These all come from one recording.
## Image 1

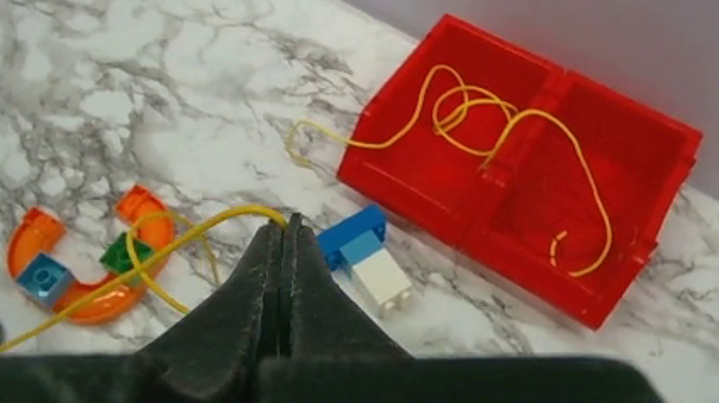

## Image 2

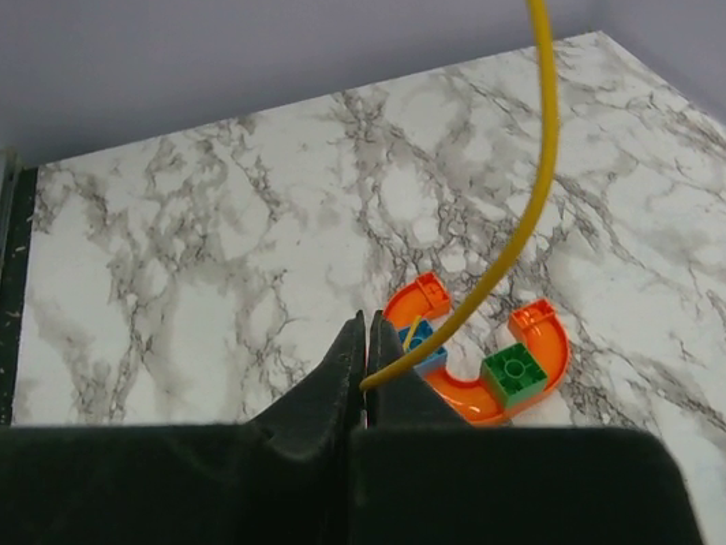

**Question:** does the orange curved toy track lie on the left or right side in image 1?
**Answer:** Left.

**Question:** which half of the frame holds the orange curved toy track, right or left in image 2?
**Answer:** Right.

